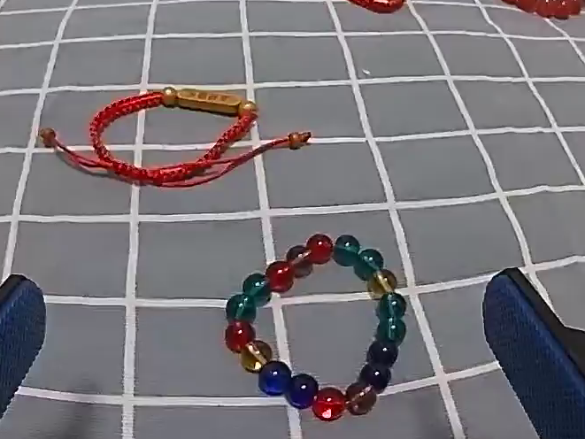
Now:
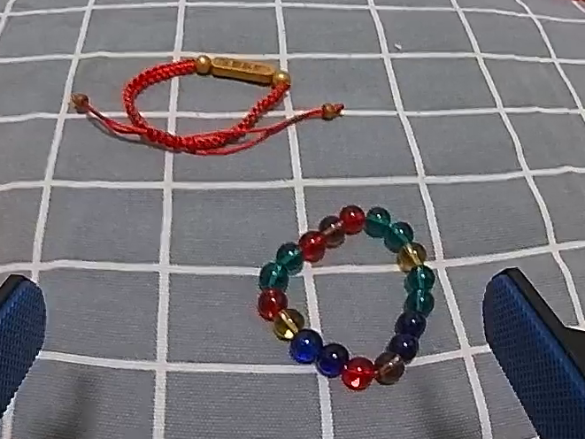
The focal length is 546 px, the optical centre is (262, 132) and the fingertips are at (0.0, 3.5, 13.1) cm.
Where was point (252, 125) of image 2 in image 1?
[218, 156]
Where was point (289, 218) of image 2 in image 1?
[256, 248]
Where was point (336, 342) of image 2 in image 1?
[306, 373]
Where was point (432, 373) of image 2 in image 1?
[405, 402]
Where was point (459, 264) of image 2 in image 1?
[432, 289]
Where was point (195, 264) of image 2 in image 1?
[161, 297]
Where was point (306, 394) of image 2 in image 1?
[276, 426]
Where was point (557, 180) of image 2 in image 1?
[531, 200]
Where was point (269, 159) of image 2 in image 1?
[235, 190]
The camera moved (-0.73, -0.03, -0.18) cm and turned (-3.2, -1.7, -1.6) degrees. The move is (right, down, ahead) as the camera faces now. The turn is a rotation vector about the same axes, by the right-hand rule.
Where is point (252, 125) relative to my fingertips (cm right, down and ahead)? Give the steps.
Same point in image 1: (218, 156)
Lens distortion: small
With the camera's turn undone = (218, 156) rotated by (3.2, 1.7, 1.6) degrees = (234, 124)
Parallax in x = 234 - 252 = -18 px
Pixels from centre = 234 - 262 = -28 px
Depth = (focal length * move right - pixels from centre * move ahead) / parallax = (546 * (-0.73) - (-28) * (-0.18)) / (-18) = (-398.58 - 5.04) / (-18) = -403.62 / (-18) = 22.4 cm
Right of the camera = (x - centre x) * depth / focal length = (252 - 262) * 22.4 / 546 = -0.4 cm
Down from the camera = (y - centre y) * depth / focal length = (125 - 132) * 22.4 / 546 = -0.3 cm
Offset = (right, down, depth) - fingertips = (-0.4, -0.3, 22.4) - (0.0, 3.5, 13.1) = (-0.4, -3.8, 9.3) cm
Between the fingers? no
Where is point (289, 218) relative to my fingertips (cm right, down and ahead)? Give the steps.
Same point in image 1: (256, 248)
Lens distortion: small
With the camera's turn undone = (256, 248) rotated by (3.2, 1.7, 1.6) degrees = (269, 216)
Parallax in x = 269 - 289 = -20 px
Pixels from centre = 269 - 262 = 7 px
Depth = (focal length * move right - pixels from centre * move ahead) / parallax = (546 * (-0.73) - 7 * (-0.18)) / (-20) = (-398.58 - (-1.26)) / (-20) = -397.32 / (-20) = 19.9 cm
Right of the camera = (x - centre x) * depth / focal length = (289 - 262) * 19.9 / 546 = 1.0 cm
Down from the camera = (y - centre y) * depth / focal length = (218 - 132) * 19.9 / 546 = 3.1 cm
Offset = (right, down, depth) - fingertips = (1.0, 3.1, 19.9) - (0.0, 3.5, 13.1) = (1.0, -0.4, 6.8) cm
Between the fingers? no
